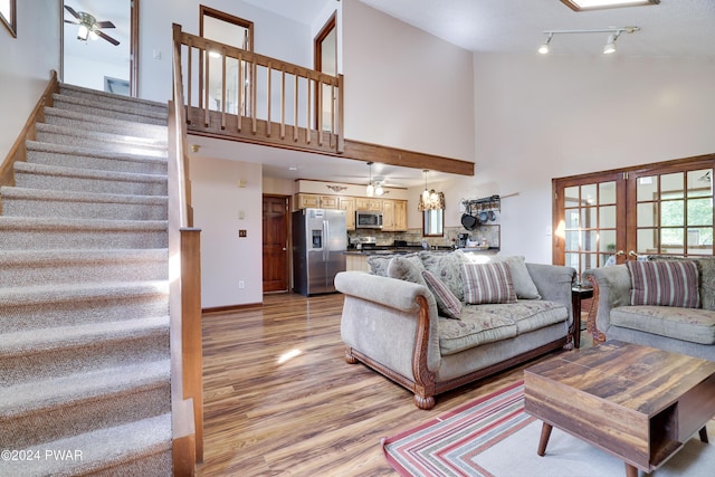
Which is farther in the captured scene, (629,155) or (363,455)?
(629,155)

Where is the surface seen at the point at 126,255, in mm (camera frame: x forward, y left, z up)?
(1800, 1349, -98)

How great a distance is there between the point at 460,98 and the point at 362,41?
215 cm

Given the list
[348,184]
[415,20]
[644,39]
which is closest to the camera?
[644,39]

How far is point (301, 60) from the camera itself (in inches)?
224

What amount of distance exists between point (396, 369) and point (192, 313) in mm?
1397

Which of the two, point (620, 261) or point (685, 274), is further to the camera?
point (620, 261)

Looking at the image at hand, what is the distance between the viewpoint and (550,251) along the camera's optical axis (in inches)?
185

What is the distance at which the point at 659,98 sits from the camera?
3631 millimetres

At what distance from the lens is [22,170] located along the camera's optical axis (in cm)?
212

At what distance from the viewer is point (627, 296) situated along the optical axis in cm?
288

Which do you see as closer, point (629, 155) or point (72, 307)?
point (72, 307)

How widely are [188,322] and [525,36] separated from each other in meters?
5.21

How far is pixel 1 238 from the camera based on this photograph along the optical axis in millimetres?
1756

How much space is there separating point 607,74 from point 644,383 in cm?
433

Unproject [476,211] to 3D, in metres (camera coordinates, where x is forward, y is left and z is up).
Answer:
(5.88, -2.27, 0.51)

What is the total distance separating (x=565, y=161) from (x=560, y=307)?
9.09ft

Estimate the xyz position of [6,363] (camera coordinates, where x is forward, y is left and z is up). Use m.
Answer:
(1.29, 1.47, -0.53)

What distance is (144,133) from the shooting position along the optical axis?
3.08m

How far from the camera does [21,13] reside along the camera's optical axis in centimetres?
231

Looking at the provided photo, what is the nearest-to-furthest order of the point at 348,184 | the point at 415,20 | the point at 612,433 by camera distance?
the point at 612,433 → the point at 415,20 → the point at 348,184

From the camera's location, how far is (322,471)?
1452 mm

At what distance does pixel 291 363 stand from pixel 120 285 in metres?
1.49
